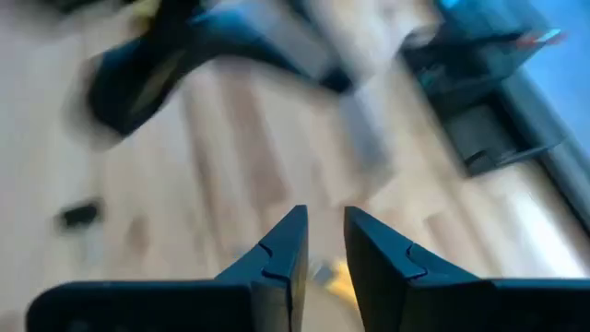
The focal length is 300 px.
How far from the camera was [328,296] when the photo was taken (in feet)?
0.937

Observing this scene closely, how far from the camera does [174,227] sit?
11.45 inches

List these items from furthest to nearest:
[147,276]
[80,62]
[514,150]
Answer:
[514,150] > [80,62] > [147,276]

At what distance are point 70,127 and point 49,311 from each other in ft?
1.178

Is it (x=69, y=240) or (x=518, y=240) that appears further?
(x=518, y=240)

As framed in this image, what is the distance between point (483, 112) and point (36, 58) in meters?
0.560

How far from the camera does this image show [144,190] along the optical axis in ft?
0.987

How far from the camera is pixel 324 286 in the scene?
28.9cm

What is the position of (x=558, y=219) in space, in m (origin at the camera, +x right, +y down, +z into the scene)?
(0.310, 0.065, 0.358)

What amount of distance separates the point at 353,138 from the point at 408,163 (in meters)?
0.073

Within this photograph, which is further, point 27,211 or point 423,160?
point 423,160

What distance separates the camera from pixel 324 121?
1.201 ft

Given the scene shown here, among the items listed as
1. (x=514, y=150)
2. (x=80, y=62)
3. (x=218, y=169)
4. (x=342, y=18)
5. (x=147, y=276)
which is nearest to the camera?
(x=147, y=276)

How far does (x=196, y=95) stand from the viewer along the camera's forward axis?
35.4 cm

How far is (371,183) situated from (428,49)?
0.214m

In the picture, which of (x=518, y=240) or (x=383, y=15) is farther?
(x=383, y=15)

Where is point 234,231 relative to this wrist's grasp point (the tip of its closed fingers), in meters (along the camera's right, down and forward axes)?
(-0.077, 0.047, 0.188)

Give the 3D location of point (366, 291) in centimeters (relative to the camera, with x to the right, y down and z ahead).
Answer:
(1.8, 3.4, 8.1)

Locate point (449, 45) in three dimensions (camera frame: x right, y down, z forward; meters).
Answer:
(0.199, -0.162, 0.400)

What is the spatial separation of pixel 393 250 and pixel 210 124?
1.004 ft

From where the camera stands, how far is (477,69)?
38.8 centimetres

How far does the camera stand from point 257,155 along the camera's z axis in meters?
0.335

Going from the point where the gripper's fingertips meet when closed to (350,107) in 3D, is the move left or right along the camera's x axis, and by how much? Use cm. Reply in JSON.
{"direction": "right", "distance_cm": 5.2}

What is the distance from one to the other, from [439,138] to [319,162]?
0.162 metres

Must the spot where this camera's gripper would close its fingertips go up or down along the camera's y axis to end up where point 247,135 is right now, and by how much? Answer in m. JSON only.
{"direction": "up", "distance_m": 0.054}

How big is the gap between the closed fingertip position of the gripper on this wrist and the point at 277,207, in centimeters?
20.9

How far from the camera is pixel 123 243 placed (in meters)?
0.278
